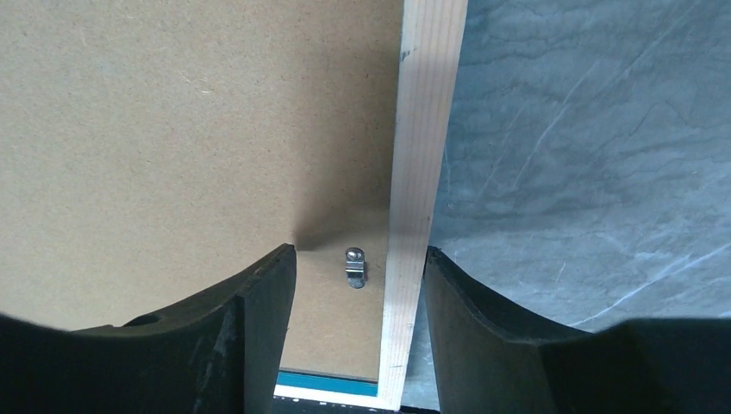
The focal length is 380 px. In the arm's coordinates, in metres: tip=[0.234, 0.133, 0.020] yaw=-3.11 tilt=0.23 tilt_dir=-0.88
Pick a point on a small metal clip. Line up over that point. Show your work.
Small metal clip: at (353, 254)
Where the gripper would land: (363, 230)
Error right in the image ≈ -0.004 m
Error up in the image ≈ -0.014 m
Image right, in the arm's axes = (cos(yaw), sin(yaw)) = (cos(-3.11), sin(-3.11)) = (-1.000, -0.032)
Image up, in the arm's axes = (-sin(yaw), cos(yaw)) = (0.032, -1.000)
Move = error right * image right + error up * image up = -0.004 * (-1.000, -0.032) + (-0.014) * (0.032, -1.000) = (0.004, 0.014) m
Target = tip + move = (0.234, 0.133) + (0.004, 0.014) = (0.238, 0.147) m
Length of the move = sqrt(0.004^2 + 0.014^2) = 0.015 m
Lined up to begin with (within 0.02 m)? 0.015 < 0.02, so yes
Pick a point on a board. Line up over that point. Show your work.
Board: at (196, 114)
Where the gripper would land: (363, 230)
Error right in the image ≈ -0.057 m
Error up in the image ≈ 0.051 m
Image right, in the arm's axes = (cos(yaw), sin(yaw)) = (cos(-3.11), sin(-3.11)) = (-1.000, -0.032)
Image up, in the arm's axes = (-sin(yaw), cos(yaw)) = (0.032, -1.000)
Move = error right * image right + error up * image up = -0.057 * (-1.000, -0.032) + 0.051 * (0.032, -1.000) = (0.059, -0.049) m
Target = tip + move = (0.234, 0.133) + (0.059, -0.049) = (0.293, 0.084) m
Length of the move = sqrt(0.059^2 + (-0.049)^2) = 0.077 m
Lined up to begin with (within 0.02 m)? 0.077 >= 0.02, so no
